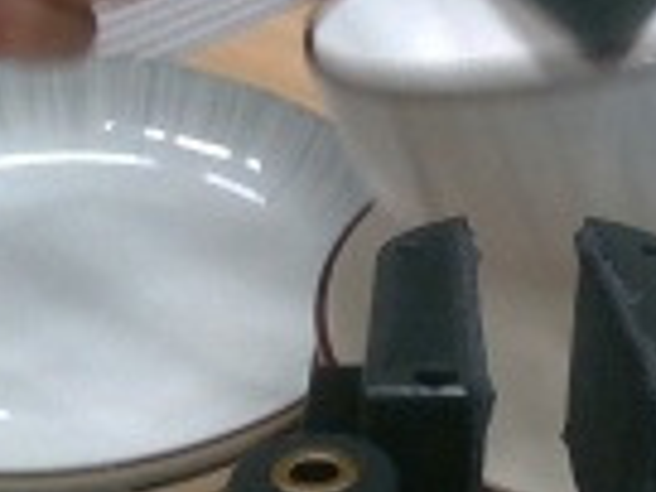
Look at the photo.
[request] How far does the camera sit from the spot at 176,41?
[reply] 46.7 centimeters.
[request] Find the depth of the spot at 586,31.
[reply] 19.7 centimeters.
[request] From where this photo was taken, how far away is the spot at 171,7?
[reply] 49.7 centimeters.
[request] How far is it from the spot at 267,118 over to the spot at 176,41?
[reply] 15.0 centimeters.
